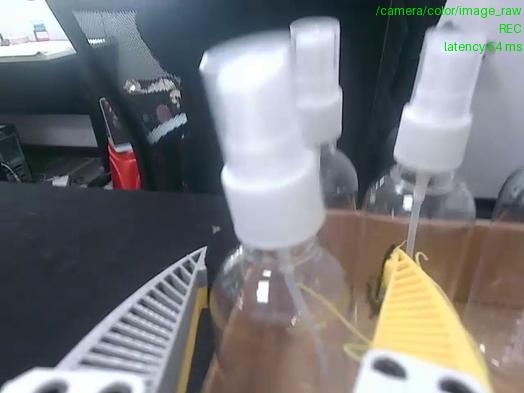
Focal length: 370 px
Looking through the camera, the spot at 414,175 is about 12.8cm away.
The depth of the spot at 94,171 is 158.0cm.
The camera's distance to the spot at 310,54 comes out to 13.0cm.
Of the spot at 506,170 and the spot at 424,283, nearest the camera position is the spot at 424,283.
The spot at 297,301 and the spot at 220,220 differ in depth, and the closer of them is the spot at 297,301.
